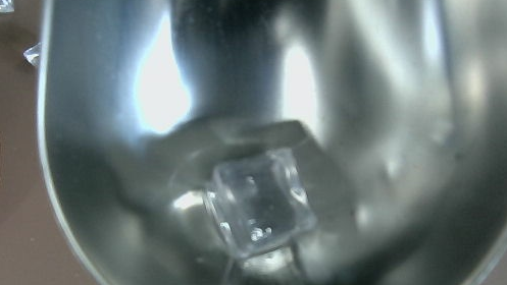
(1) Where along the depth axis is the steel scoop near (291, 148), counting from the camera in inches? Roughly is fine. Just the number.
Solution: 5
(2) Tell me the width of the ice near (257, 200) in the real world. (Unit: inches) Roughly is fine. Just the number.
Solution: 1
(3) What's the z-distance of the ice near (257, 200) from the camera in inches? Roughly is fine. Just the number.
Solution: 5
